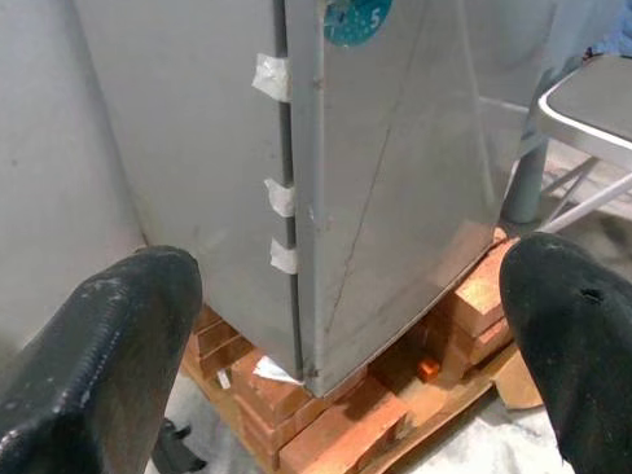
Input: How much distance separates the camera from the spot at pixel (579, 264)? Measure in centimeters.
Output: 8.4 centimeters
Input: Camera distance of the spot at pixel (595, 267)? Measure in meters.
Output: 0.082 meters
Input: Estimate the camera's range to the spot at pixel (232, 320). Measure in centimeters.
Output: 79.5 centimeters
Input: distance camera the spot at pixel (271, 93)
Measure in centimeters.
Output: 44.8 centimeters
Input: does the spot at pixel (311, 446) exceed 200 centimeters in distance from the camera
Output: No
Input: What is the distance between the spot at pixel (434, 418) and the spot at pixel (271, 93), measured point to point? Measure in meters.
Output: 0.642 meters
